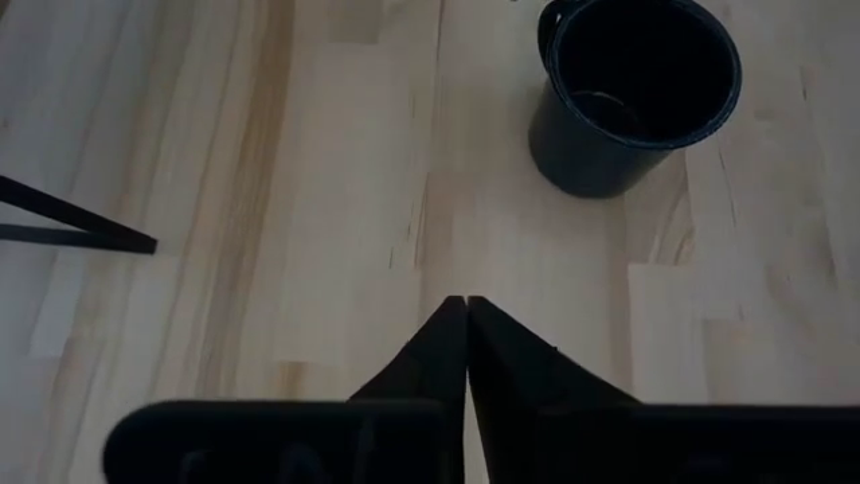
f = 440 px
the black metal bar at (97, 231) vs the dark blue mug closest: The black metal bar
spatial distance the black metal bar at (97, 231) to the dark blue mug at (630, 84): 34.7 centimetres
